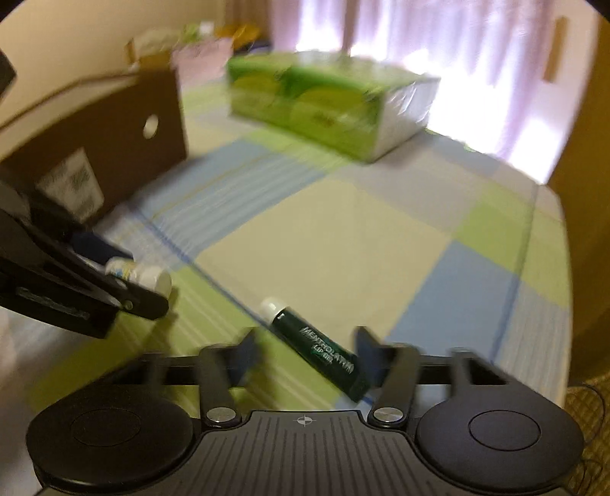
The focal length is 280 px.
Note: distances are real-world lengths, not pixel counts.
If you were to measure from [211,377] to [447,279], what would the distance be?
0.196 metres

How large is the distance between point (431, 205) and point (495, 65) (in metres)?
1.130

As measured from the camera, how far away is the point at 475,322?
182 millimetres

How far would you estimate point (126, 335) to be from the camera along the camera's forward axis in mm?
162

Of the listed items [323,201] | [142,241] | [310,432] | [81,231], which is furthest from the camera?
[323,201]

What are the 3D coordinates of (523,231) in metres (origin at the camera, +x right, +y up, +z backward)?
(0.257, 0.039, -0.260)

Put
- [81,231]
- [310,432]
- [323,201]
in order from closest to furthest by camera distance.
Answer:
[310,432], [81,231], [323,201]

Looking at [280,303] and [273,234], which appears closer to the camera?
[280,303]

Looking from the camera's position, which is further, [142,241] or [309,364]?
[142,241]

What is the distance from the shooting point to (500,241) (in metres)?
0.245

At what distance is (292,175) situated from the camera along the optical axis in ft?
0.962

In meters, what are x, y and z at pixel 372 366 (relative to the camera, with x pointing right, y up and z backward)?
(0.026, -0.038, -0.100)

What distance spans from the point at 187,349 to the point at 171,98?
0.259m

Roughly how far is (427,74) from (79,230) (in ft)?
1.691

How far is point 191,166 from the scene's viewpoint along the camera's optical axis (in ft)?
0.992

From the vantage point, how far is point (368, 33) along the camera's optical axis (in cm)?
100.6

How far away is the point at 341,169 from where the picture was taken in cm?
30.7

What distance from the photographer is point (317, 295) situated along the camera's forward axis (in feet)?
0.638

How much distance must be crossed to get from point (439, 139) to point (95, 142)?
0.484 meters

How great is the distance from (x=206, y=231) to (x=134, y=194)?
11.8 cm

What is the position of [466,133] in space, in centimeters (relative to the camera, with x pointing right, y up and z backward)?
(74.9, 60.5, -105.8)

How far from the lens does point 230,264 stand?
0.209 meters

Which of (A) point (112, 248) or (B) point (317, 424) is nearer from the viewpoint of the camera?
(B) point (317, 424)
